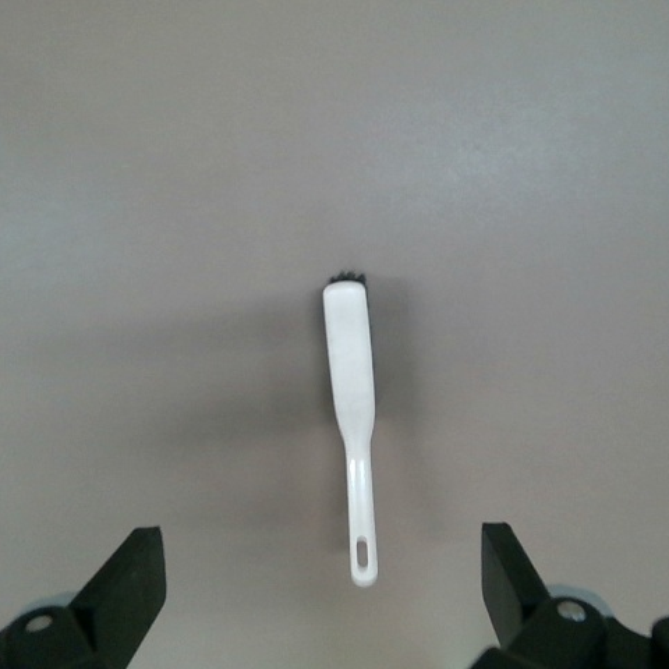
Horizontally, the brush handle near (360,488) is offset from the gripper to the right.
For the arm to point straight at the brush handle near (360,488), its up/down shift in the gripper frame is 122 mm down.
